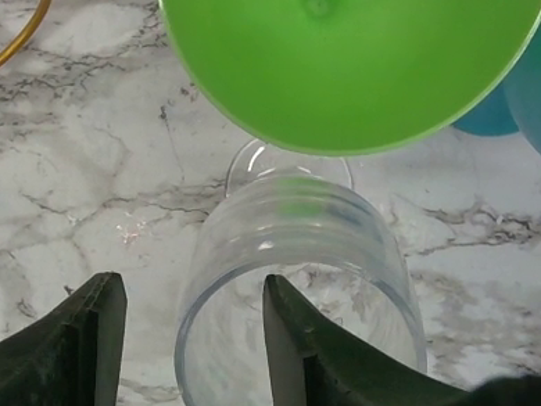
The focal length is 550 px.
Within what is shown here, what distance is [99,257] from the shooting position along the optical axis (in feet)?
1.02

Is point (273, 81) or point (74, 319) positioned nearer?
point (74, 319)

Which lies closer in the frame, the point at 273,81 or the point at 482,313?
the point at 273,81

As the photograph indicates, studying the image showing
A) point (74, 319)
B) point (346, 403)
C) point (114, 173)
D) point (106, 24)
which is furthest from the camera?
point (114, 173)

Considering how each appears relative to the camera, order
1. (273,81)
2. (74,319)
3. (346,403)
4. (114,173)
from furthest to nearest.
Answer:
1. (114,173)
2. (273,81)
3. (74,319)
4. (346,403)

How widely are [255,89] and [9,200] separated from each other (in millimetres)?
218

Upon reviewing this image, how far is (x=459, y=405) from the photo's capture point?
39 millimetres

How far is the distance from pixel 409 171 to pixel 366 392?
0.23m

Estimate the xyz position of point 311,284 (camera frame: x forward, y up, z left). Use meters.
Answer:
(0.306, -0.046, -0.022)

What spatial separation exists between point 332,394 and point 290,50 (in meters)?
0.15

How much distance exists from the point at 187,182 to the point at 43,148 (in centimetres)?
8.4

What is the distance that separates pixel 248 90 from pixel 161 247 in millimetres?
184

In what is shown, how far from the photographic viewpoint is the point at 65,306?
0.11m

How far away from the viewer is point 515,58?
0.12 m

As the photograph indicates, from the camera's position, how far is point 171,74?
284 mm

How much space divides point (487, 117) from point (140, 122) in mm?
179

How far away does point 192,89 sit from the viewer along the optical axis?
0.940 feet

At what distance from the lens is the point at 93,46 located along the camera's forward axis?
281 millimetres

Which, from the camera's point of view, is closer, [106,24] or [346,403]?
[346,403]

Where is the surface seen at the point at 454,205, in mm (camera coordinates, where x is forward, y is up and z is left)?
(299, -2, -97)

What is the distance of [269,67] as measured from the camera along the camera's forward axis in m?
0.17

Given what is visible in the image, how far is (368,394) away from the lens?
71 mm

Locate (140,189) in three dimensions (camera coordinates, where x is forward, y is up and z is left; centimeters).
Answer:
(30.0, 0.8, 7.3)
